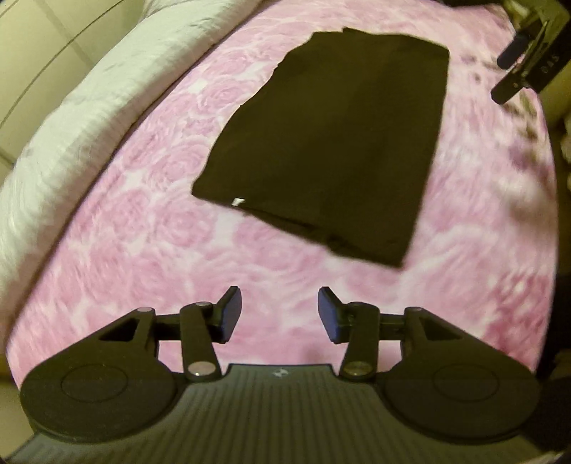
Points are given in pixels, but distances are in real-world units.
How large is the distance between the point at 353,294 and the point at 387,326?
19.1 centimetres

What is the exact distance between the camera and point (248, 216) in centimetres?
35.8

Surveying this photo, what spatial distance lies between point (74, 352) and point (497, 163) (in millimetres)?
449

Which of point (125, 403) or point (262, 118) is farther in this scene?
point (262, 118)

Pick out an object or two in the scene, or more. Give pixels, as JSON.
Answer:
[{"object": "pink rose-patterned bedspread", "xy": [143, 232]}, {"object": "white duvet", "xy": [71, 118]}, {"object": "black garment", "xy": [332, 143]}]

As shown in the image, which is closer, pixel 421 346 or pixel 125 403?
pixel 125 403

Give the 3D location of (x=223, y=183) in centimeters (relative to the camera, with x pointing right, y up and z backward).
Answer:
(-9.0, 7.4, -38.5)

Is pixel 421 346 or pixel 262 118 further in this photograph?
pixel 262 118

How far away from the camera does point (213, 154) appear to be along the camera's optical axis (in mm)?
416

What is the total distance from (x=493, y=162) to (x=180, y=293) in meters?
0.482

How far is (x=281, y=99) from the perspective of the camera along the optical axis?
0.426 m

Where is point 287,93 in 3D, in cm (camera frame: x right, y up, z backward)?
(0.7, 24.9, -43.0)

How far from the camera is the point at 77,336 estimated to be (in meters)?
0.373

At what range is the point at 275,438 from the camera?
0.134 feet

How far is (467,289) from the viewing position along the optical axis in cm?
23.9

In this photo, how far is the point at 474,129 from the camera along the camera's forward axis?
308mm

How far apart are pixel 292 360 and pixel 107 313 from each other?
32.6 centimetres

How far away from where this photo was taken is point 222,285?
333 millimetres
